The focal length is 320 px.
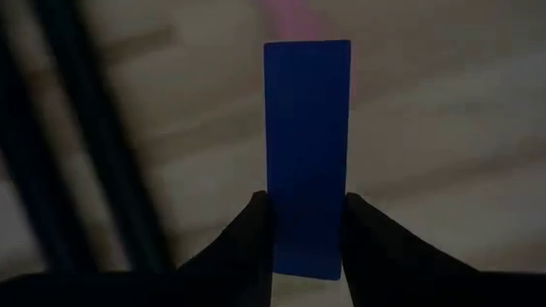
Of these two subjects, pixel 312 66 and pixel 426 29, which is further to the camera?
pixel 426 29

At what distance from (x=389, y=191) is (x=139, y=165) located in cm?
16.9

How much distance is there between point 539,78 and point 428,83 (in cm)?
6.5

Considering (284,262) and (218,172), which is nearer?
(284,262)

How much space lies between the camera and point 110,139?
211 mm

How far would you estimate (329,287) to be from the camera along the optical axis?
0.216 meters

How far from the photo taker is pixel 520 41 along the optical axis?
0.185 m

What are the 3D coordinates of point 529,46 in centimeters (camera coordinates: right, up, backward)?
(15.5, 6.5, -18.5)

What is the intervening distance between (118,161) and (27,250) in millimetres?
107

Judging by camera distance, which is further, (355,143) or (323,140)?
(355,143)

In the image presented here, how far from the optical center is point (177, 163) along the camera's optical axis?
218 mm

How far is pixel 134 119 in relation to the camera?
21.8cm

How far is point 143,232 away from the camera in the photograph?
0.214 meters

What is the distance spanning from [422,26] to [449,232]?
0.433 feet

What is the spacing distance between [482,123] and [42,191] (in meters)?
0.297

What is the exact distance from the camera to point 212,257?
6.4 centimetres

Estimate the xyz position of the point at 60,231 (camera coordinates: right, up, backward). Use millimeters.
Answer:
(-150, -55, -224)

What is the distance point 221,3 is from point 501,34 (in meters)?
0.174

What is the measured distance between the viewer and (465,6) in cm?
18.7

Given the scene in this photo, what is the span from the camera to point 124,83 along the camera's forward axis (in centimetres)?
21.6

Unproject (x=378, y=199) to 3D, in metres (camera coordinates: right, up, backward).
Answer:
(0.069, -0.030, -0.205)
